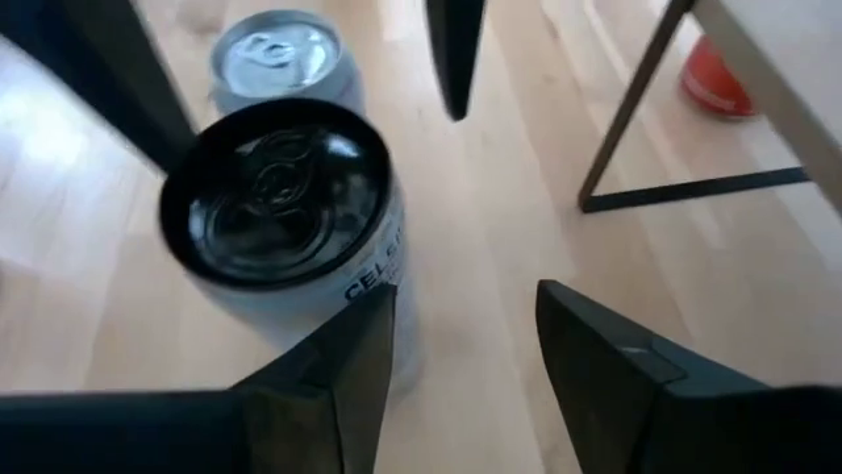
If this photo were mirrored left to right, would the silver can near (282, 57) end up on the left half? No
Which statement about distance from the camera is false: the silver can near (282, 57) is nearer or the black-topped can near (282, 203) is nearer? The silver can is nearer
Judging sizes from this photo as if everything were the same distance away, would you overestimate or underestimate the size of the silver can near (282, 57) relative to the black-topped can near (282, 203)? Underestimate
From the camera's view, if the gripper moved a little leftward, would the space between it and the black-topped can near (282, 203) get larger or smaller? Smaller
